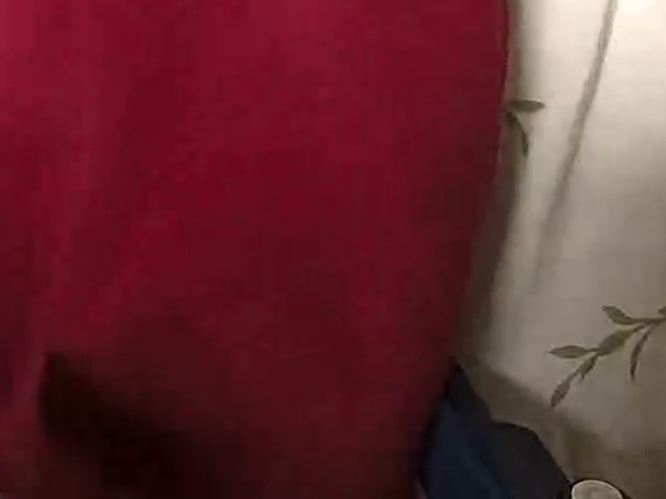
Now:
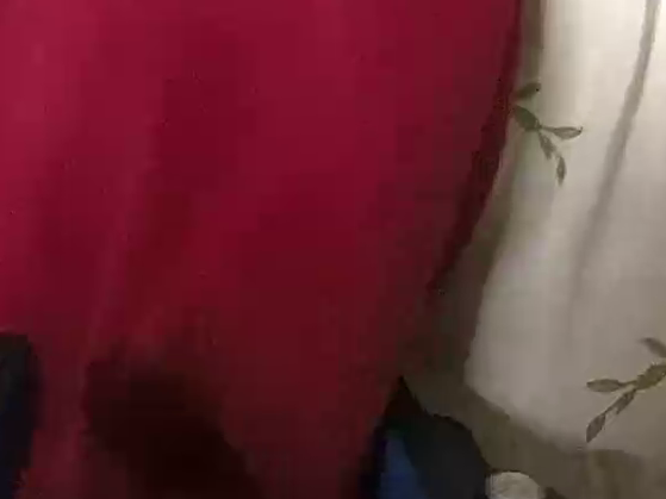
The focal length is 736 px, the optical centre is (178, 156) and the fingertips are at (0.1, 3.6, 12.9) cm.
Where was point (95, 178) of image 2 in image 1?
[49, 151]
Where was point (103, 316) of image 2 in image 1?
[56, 294]
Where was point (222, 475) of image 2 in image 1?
[184, 463]
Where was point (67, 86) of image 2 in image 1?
[18, 51]
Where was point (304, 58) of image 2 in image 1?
[268, 29]
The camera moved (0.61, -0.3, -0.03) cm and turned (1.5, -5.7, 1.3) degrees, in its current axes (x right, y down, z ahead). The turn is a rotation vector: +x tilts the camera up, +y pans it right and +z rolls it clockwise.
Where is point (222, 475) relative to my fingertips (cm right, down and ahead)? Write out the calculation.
Same point in image 1: (184, 463)
Lens distortion: significant, but it mostly cancels in the depth
Without the rotation = (184, 463) rotated by (-1.5, 5.7, -1.3) degrees = (265, 487)
Shift in x = 265 - 222 = 43 px
Pixels from centre = 265 - 178 = 87 px
Depth = (focal length · move right - pixels from centre · move ahead) / shift = (736 · 0.61 - 87 · (-0.03)) / 43 = (448.96 - (-2.61)) / 43 = 451.57 / 43 = 10.5 cm
Right of the camera ≈ 0.7 cm
Down from the camera ≈ 4.9 cm
Offset = (right, down, depth) - fingertips = (0.7, 4.9, 10.5) - (0.1, 3.6, 12.9) = (0.6, 1.3, -2.4) cm
Would closing now pinch that exact spot? maybe
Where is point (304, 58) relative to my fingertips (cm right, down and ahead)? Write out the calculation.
Same point in image 1: (268, 29)
Lens distortion: small
Without the rotation = (268, 29) rotated by (-1.5, 5.7, -1.3) degrees = (340, 44)
Shift in x = 340 - 304 = 36 px
Pixels from centre = 340 - 178 = 162 px
Depth = (focal length · move right - pixels from centre · move ahead) / shift = (736 · 0.61 - 162 · (-0.03)) / 36 = (448.96 - (-4.86)) / 36 = 453.82 / 36 = 12.6 cm
Right of the camera = (x - centre x) · depth / focal length = (304 - 178) · 12.6 / 736 = 2.2 cm
Down from the camera = (y - centre y) · depth / focal length = (58 - 156) · 12.6 / 736 = -1.7 cm
Offset = (right, down, depth) - fingertips = (2.2, -1.7, 12.6) - (0.1, 3.6, 12.9) = (2.1, -5.3, -0.3) cm
Would closing now pinch that exact spot? no
